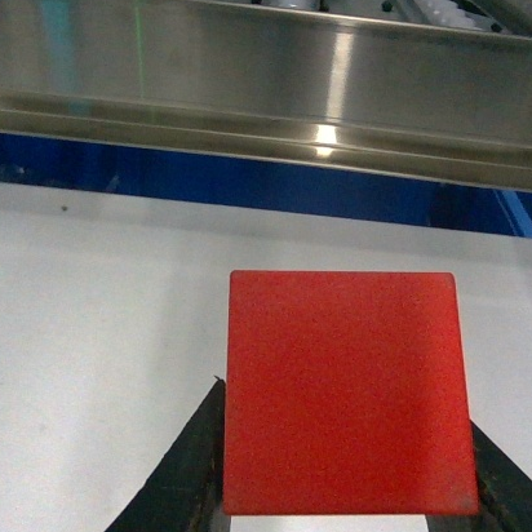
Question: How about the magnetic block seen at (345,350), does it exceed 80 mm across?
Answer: nope

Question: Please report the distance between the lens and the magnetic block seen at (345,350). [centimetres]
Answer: 7.8

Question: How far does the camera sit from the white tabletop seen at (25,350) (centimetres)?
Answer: 33.9

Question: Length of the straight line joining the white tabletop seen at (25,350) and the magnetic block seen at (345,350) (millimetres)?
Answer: 318

